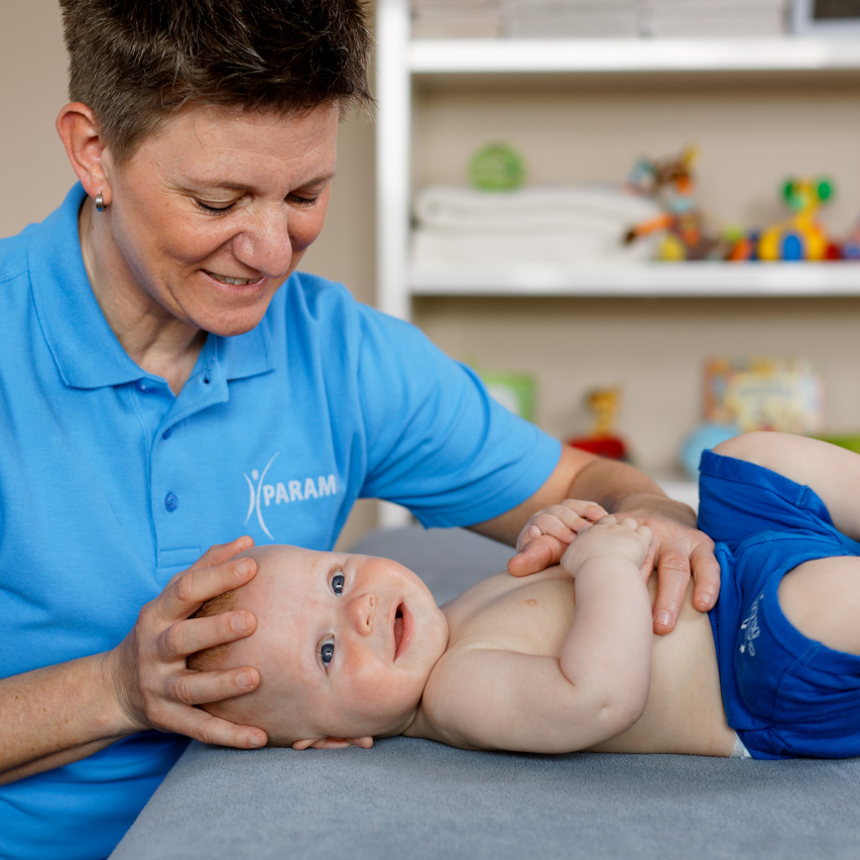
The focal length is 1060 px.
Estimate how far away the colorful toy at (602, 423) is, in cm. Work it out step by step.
Edge pixels: (603, 386), (603, 456)
Physical size: about 16.2 cm
Apparent size = 456 - 386 = 70 px
Depth = focal length * physical size / apparent size = 1060 * 16.2 / 70 = 245.3 cm
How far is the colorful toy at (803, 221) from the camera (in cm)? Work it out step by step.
Edge pixels: (797, 176), (796, 261)
Physical size: about 18.2 cm
Apparent size = sqrt((797 - 796)^2 + (261 - 176)^2) = 85 px
Depth = focal length * physical size / apparent size = 1060 * 18.2 / 85 = 227.0 cm
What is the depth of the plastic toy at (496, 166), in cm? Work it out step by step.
Edge pixels: (467, 168), (525, 168)
Physical size: about 12.9 cm
Apparent size = 525 - 467 = 58 px
Depth = focal length * physical size / apparent size = 1060 * 12.9 / 58 = 235.8 cm
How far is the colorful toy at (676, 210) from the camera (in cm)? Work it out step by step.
Edge pixels: (690, 146), (690, 260)
Physical size: about 25.2 cm
Apparent size = 260 - 146 = 114 px
Depth = focal length * physical size / apparent size = 1060 * 25.2 / 114 = 234.3 cm
